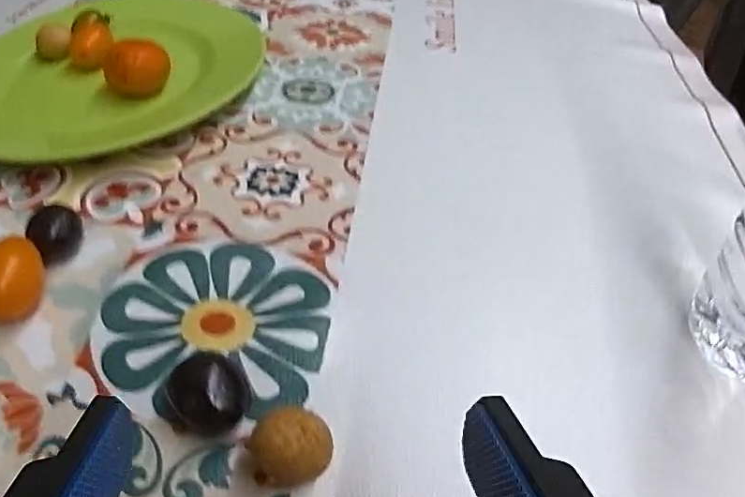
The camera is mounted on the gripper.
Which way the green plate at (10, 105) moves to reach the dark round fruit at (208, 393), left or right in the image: right.
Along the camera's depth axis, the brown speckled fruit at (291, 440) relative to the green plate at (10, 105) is closer.
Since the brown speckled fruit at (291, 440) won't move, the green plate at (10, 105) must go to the right in the image to meet it.
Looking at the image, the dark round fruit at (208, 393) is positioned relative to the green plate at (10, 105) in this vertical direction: down.
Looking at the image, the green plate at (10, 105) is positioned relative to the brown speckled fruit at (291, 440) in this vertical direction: up.
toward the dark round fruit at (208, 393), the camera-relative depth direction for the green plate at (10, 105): closer
